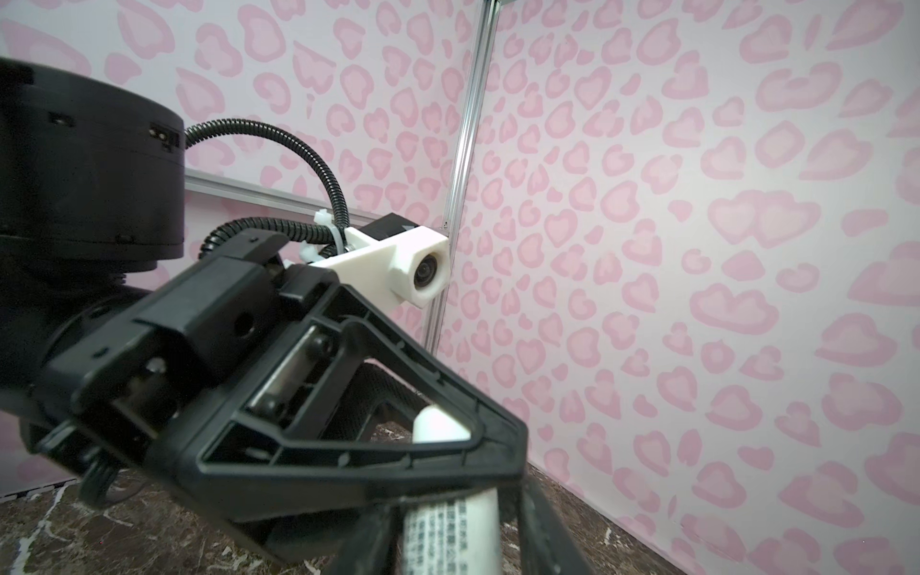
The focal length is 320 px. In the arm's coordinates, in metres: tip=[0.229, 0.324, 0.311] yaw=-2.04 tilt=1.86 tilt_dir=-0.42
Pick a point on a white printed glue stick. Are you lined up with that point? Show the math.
White printed glue stick: at (452, 537)
Spot straight below the gripper: (453, 472)
Offset right in the image ≈ 0.000 m
Offset up in the image ≈ -0.017 m
Image right, in the arm's axes = (cos(yaw), sin(yaw)) = (cos(-2.04), sin(-2.04)) = (-0.452, -0.892)
Image up, in the arm's axes = (-sin(yaw), cos(yaw)) = (0.892, -0.452)
Move = offset right * image right + offset up * image up = 0.000 * (-0.452, -0.892) + (-0.017) * (0.892, -0.452) = (-0.015, 0.008) m
Target = tip + move = (0.229, 0.324) + (-0.015, 0.008) = (0.214, 0.332) m
Length of the move = sqrt((-0.015)^2 + 0.008^2) = 0.017 m
Lined up (within 0.02 m)? 0.017 < 0.02, so yes
